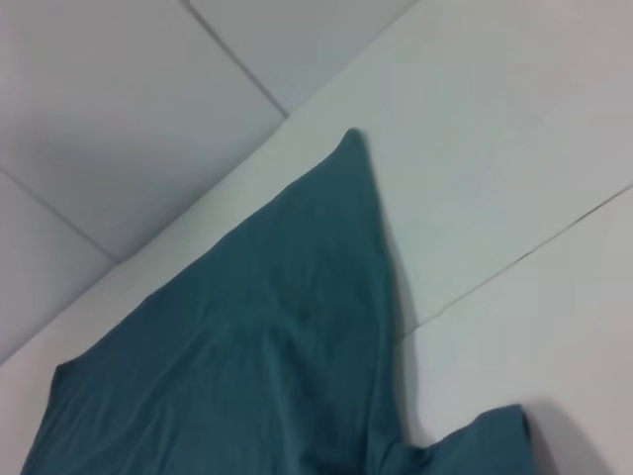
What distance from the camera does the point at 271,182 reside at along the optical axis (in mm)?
796

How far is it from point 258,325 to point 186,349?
114mm

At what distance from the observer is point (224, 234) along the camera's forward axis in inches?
30.89

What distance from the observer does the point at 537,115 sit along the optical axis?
0.472 meters

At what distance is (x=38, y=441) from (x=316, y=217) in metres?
0.450

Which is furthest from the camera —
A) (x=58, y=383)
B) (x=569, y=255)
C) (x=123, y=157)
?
(x=123, y=157)

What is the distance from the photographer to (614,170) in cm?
37.5

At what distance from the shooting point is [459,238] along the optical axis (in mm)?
434

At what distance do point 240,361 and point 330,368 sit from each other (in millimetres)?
123

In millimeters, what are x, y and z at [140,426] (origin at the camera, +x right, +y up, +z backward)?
(-172, -177, -576)

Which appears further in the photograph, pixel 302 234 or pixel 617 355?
pixel 302 234

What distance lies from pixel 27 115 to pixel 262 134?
1.125ft

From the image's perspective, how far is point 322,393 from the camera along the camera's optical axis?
1.372 ft

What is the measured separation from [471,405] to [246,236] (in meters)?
0.432

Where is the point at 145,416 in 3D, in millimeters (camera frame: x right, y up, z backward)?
(-170, -170, -582)

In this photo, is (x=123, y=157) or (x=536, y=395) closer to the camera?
(x=536, y=395)

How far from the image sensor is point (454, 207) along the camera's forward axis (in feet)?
1.525

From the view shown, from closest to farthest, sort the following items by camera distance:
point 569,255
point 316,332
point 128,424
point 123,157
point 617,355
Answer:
point 617,355 → point 569,255 → point 316,332 → point 128,424 → point 123,157

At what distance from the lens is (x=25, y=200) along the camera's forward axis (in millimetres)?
969

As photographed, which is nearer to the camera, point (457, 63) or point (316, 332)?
point (316, 332)

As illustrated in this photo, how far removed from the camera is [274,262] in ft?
2.018

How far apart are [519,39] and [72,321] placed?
81.5 centimetres

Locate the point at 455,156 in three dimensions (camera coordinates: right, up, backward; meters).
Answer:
(0.114, 0.071, -0.514)
